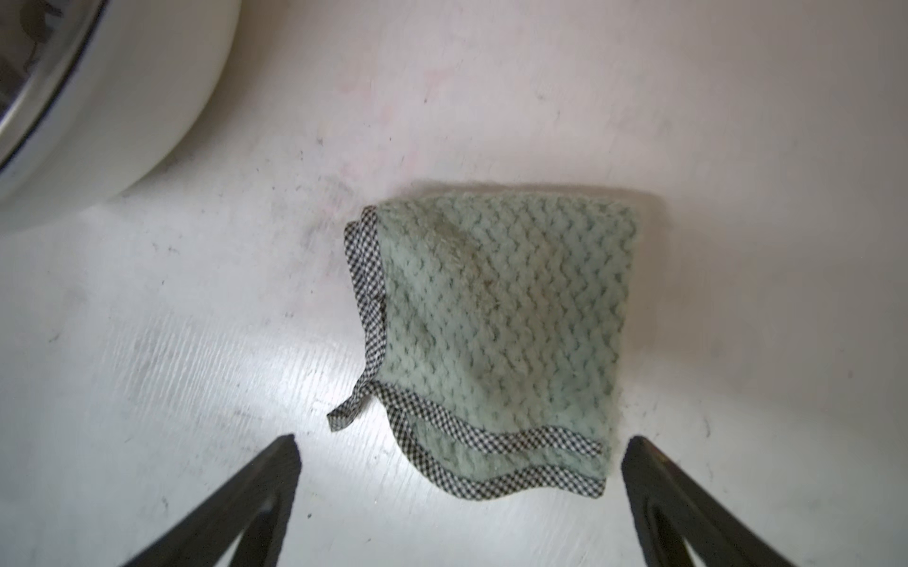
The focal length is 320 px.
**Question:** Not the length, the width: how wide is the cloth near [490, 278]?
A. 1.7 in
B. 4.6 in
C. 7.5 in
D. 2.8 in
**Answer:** B

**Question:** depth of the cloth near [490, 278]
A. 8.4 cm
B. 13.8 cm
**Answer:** B

